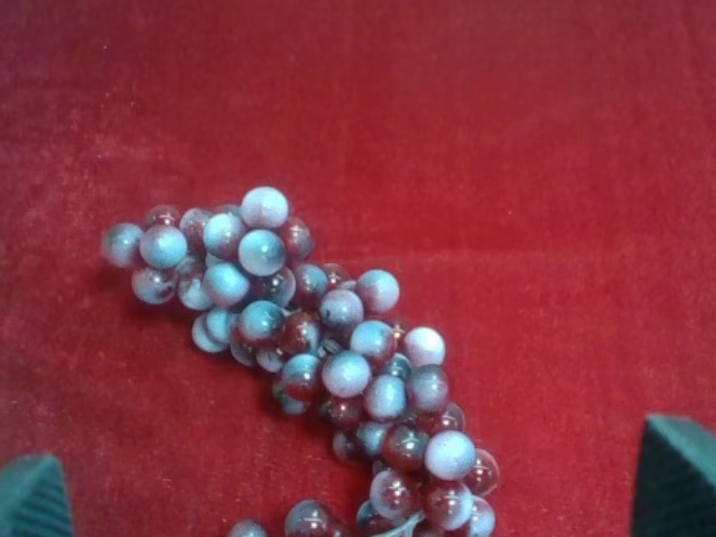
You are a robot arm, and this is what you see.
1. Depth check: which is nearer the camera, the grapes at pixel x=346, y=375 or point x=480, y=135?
The grapes at pixel x=346, y=375
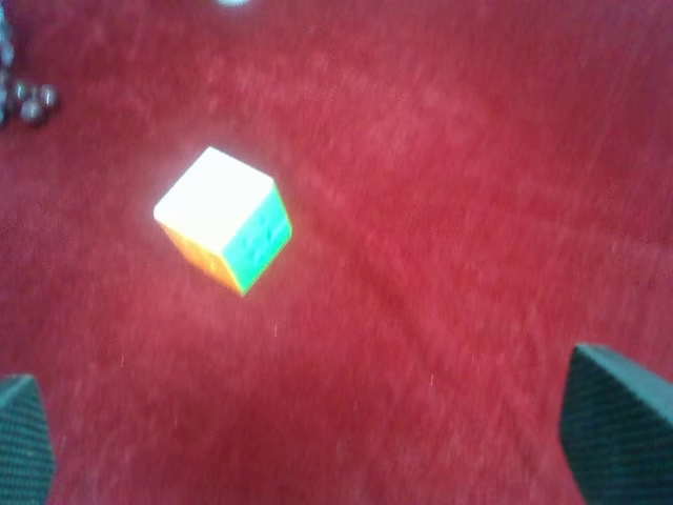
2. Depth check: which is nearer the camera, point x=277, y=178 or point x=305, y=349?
Point x=305, y=349
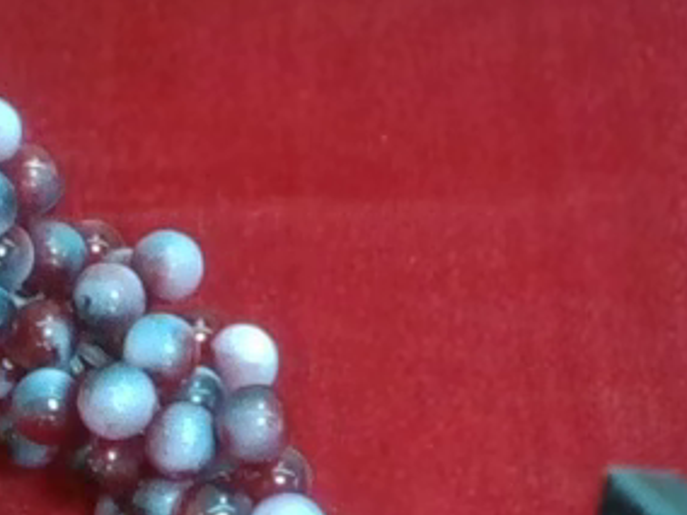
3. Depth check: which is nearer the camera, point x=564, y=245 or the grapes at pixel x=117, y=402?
The grapes at pixel x=117, y=402
